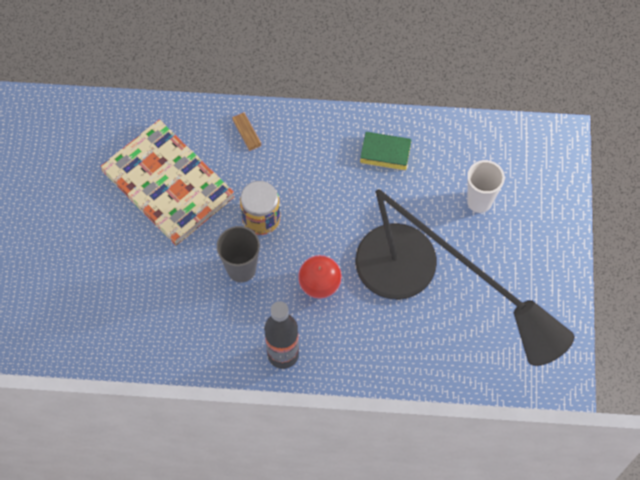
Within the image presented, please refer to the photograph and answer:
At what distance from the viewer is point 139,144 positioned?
2.547 m

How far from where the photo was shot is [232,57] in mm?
3690

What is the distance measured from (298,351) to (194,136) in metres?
0.513

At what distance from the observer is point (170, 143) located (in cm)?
254.8

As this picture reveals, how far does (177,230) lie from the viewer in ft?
8.107

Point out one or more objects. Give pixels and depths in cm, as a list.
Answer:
- cup (239, 252): 245.6 cm
- book (167, 182): 251.3 cm

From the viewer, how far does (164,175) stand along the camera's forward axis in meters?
2.519

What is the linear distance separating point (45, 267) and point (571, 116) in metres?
1.087

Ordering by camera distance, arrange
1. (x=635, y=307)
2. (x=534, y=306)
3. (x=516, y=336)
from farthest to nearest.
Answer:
1. (x=635, y=307)
2. (x=516, y=336)
3. (x=534, y=306)

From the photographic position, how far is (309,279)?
2382mm

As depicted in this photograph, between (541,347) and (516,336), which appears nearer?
(541,347)

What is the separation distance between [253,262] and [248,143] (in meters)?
0.302

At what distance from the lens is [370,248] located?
8.075 ft

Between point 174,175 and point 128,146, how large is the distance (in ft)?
0.374

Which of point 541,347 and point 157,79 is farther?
point 157,79

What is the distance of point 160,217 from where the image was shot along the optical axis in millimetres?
2482

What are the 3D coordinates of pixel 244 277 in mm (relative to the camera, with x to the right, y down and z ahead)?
(-142, 71, 2422)

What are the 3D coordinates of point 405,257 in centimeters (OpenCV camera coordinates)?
(16.3, 3.3, 245.4)
